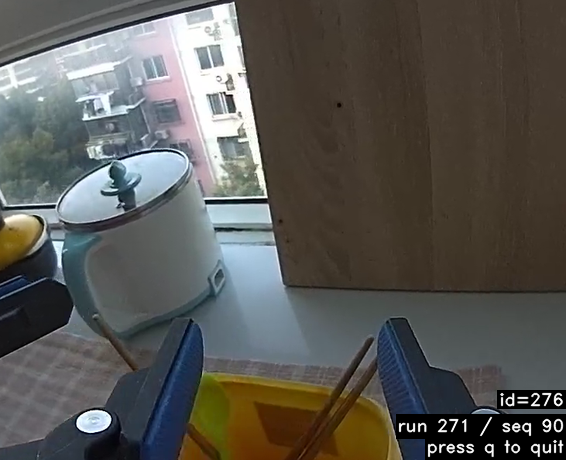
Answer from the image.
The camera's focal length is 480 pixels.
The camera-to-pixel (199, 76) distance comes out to 59.8 centimetres.
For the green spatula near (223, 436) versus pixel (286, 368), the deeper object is pixel (286, 368).
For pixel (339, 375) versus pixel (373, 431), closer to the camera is pixel (373, 431).
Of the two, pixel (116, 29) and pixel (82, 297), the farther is pixel (116, 29).
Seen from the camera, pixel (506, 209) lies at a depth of 42.5 centimetres.
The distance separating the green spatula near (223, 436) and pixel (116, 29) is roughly 51.9 centimetres.
